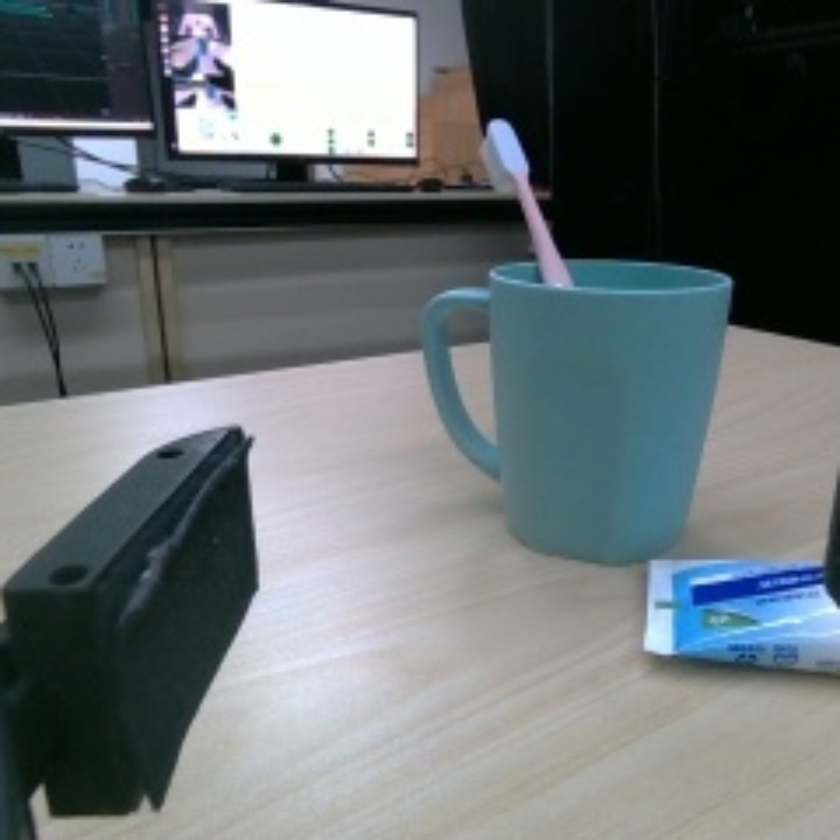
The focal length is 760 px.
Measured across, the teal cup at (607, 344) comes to 10.9cm.
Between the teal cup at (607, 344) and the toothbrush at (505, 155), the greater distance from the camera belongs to the toothbrush.
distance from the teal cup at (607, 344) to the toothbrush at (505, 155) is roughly 12.0cm
